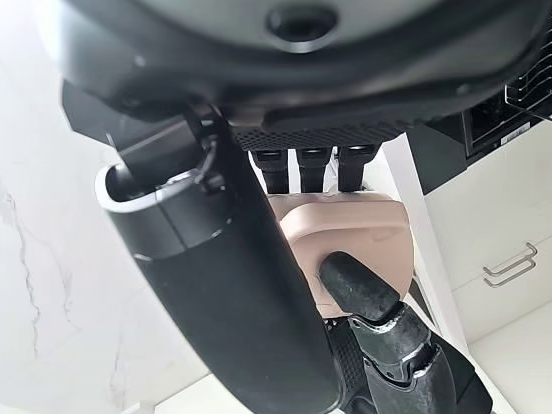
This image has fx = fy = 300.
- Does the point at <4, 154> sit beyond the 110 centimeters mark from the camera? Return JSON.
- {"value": false}
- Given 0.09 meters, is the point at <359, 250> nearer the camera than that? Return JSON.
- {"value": false}
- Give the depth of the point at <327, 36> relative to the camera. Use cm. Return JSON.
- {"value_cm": 4}
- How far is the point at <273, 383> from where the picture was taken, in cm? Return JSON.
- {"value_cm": 7}
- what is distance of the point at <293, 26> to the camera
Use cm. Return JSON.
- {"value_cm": 4}
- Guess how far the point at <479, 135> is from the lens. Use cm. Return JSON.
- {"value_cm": 53}
